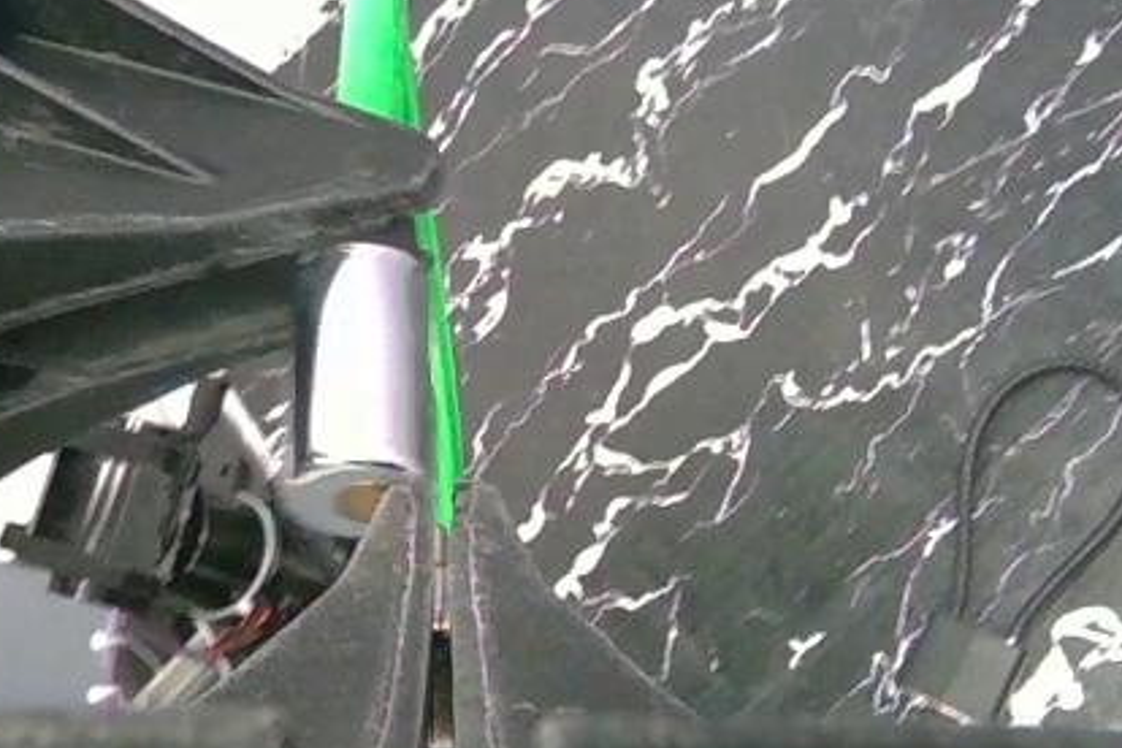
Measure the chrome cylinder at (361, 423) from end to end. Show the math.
Real size ≈ 4.3 cm
Opposite edges: (350, 536), (379, 245)
Apparent size = √((379 − 350)² + (536 − 245)²) = 292 px
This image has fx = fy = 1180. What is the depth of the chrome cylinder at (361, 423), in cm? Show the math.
Depth = focal length × real size ÷ apparent size = 1180 × 4.3 ÷ 292 = 17.4 cm
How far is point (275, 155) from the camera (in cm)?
18.0
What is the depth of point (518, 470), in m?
0.546
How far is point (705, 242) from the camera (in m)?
0.537
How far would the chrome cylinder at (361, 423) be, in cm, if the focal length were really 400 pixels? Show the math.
Depth = focal length × real size ÷ apparent size = 400 × 4.3 ÷ 292 = 5.9 cm
